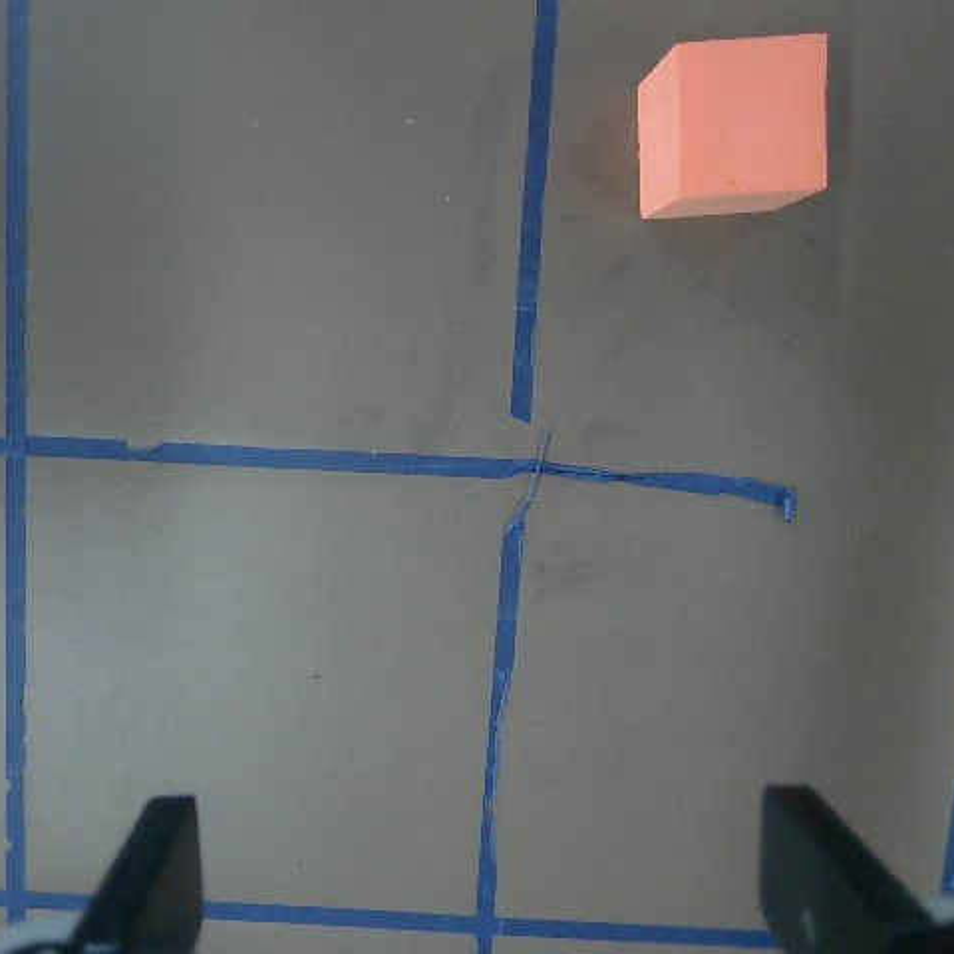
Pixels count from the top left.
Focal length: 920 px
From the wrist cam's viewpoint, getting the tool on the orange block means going up.
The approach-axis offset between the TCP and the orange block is 22.9 cm.
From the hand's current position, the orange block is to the right.
